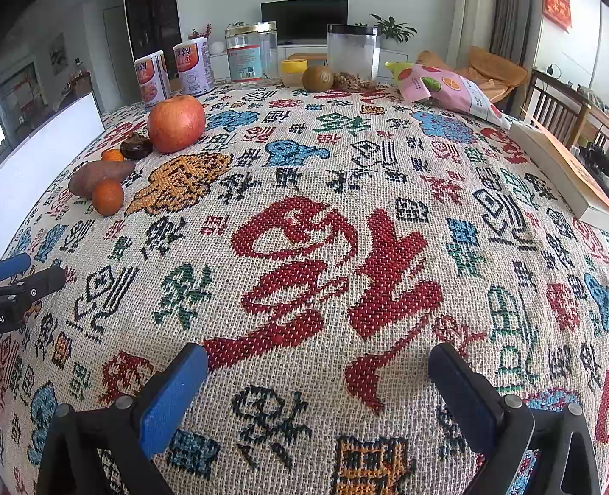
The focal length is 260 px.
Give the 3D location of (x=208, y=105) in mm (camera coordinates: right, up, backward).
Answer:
(-153, 229, -354)

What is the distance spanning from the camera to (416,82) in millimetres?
298

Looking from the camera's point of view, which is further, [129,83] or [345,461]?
[129,83]

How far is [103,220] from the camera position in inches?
7.19

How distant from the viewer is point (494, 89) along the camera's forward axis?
1061 mm

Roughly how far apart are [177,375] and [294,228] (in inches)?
4.21

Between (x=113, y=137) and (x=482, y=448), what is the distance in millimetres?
547

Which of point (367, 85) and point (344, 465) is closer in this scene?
point (344, 465)

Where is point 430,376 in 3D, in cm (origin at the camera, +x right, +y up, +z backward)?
(5.5, -5.5, -9.4)

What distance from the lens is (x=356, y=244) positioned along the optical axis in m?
0.148

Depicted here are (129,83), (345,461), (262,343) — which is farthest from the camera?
(129,83)

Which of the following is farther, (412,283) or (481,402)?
(412,283)

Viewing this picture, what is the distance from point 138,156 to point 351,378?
0.301m

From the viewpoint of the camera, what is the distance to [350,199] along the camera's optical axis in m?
0.172

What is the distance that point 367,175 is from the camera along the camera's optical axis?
19.0 cm

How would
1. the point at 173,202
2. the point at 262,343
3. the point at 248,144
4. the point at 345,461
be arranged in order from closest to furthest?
1. the point at 345,461
2. the point at 262,343
3. the point at 173,202
4. the point at 248,144

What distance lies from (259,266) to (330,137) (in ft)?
0.533

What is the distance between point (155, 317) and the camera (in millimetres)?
121

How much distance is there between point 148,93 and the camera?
40.5 centimetres

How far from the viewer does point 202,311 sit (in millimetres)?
124

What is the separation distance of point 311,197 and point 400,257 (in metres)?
0.072

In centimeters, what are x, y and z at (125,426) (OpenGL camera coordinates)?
(-5.1, -4.7, -4.7)

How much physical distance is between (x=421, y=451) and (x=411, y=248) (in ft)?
0.359
